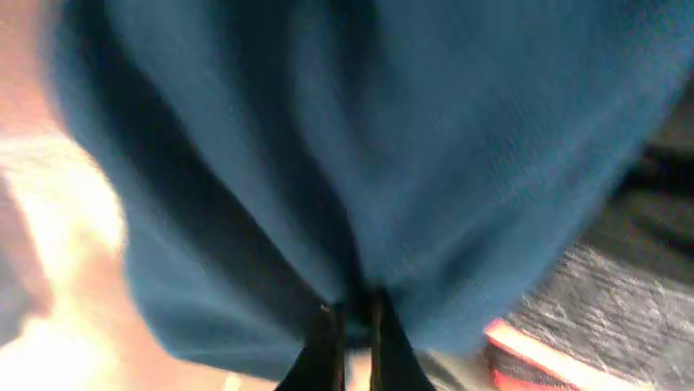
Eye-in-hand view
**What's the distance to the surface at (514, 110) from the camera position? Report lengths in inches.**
3.5 in

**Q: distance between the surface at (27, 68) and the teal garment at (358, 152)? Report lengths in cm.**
19.5 cm

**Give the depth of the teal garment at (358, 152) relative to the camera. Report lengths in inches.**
4.1 in

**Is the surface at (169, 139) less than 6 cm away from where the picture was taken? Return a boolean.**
False

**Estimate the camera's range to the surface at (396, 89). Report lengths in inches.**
3.8 in

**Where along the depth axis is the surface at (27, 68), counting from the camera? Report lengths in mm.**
183 mm

